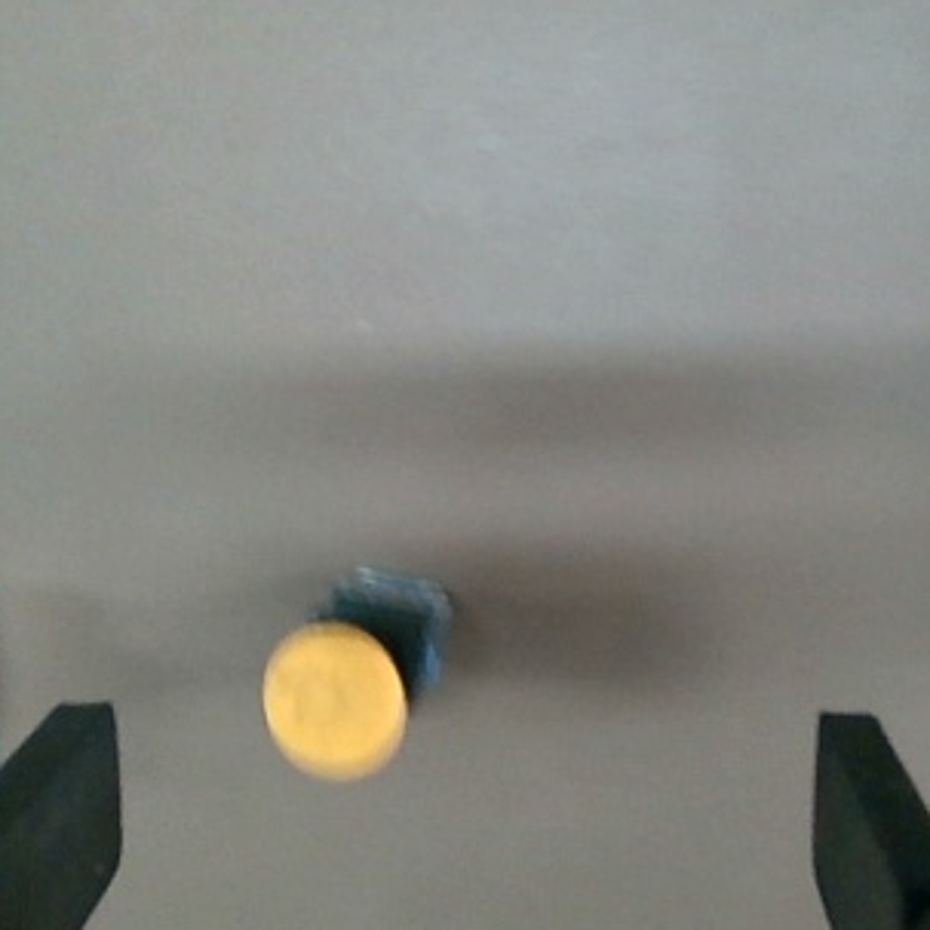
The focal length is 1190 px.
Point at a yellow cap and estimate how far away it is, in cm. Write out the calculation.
Location: (336, 698)
Edge pixels: (336, 624), (336, 778)
Size in the image = 778 - 624 = 154 px
Real size ≈ 4.1 cm
Distance from the camera = focal length · real size / size in the image = 1190 · 4.1 / 154 = 31.7 cm
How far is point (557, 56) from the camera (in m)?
0.386
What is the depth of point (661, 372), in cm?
39.2
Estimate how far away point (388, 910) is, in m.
0.405
